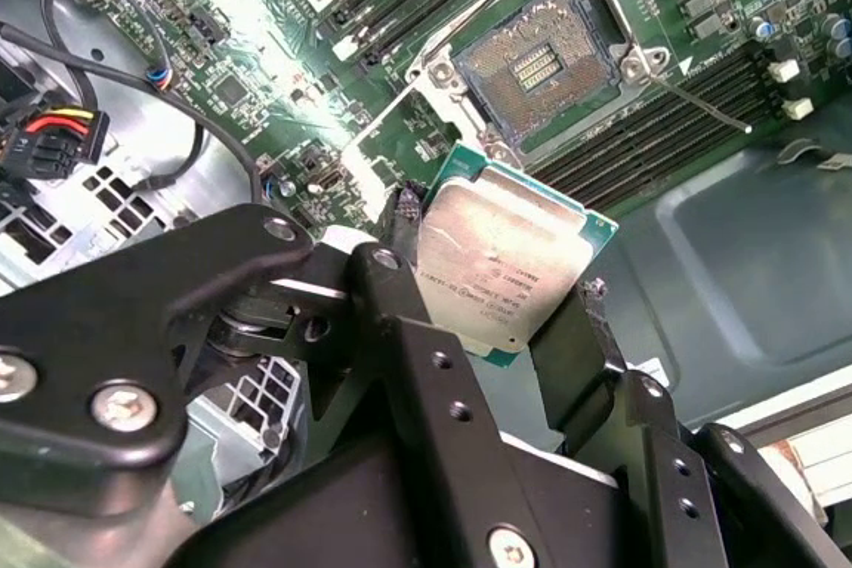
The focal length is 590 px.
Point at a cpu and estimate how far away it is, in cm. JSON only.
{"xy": [505, 261], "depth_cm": 14.7}
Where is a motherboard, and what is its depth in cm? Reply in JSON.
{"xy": [230, 30], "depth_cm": 25.6}
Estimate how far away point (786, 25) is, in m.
0.25
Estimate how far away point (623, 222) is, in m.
0.30
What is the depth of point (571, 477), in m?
0.09
